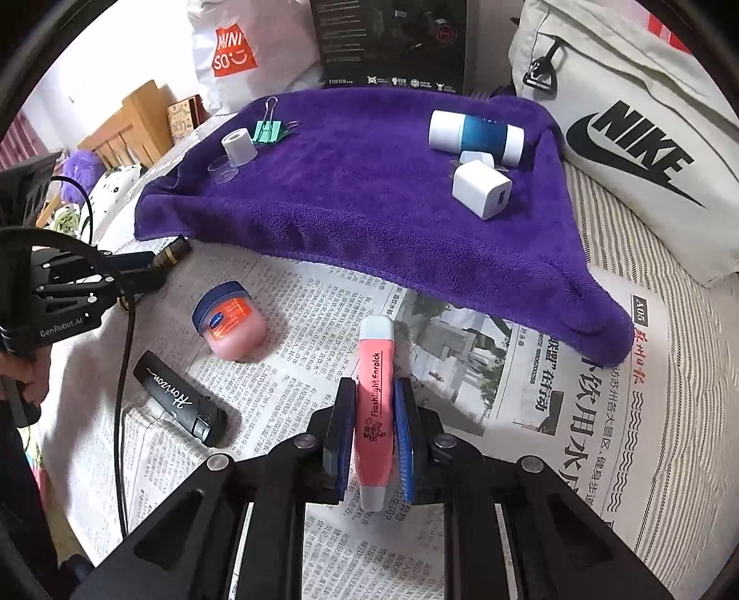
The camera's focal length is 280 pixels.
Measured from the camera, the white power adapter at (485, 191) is 0.148 metres away.
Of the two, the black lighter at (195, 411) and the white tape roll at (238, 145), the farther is the white tape roll.
